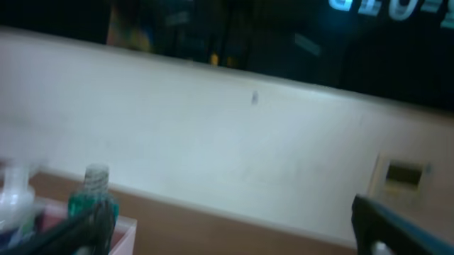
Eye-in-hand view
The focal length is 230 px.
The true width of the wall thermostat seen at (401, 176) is 0.13 meters.
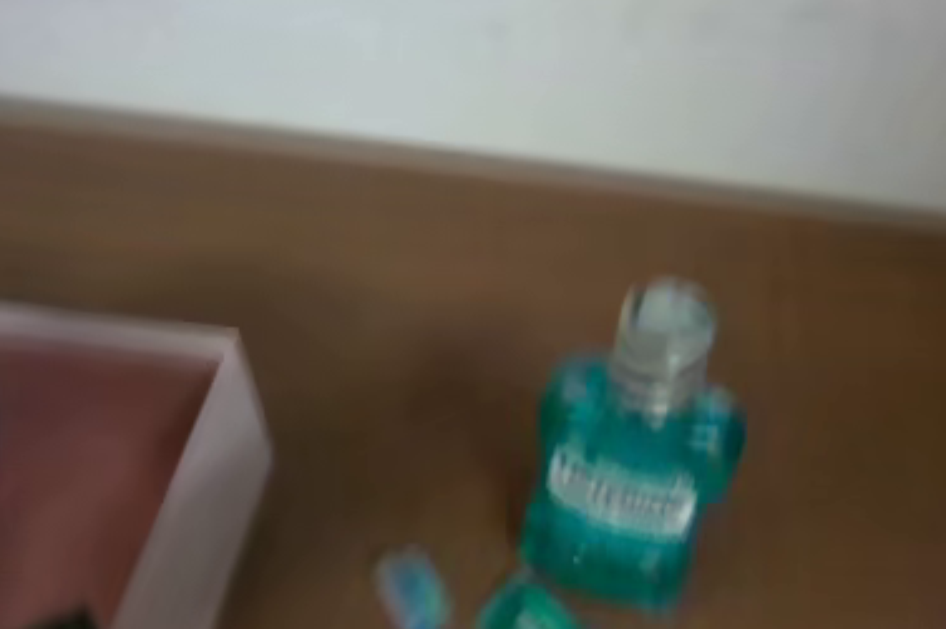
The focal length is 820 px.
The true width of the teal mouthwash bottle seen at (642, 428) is 0.07 meters.
